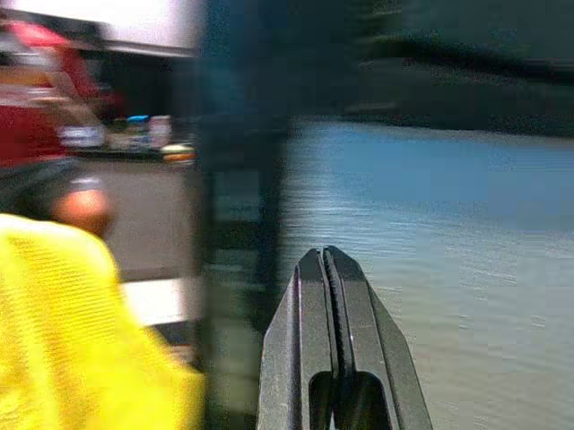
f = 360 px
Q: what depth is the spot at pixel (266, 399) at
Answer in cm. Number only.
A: 6.6
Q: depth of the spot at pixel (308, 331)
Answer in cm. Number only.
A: 7.2
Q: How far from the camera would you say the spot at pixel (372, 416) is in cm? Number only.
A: 6.5
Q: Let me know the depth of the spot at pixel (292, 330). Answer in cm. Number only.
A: 7.4
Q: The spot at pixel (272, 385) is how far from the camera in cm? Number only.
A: 6.8
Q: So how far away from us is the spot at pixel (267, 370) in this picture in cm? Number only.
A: 7.2
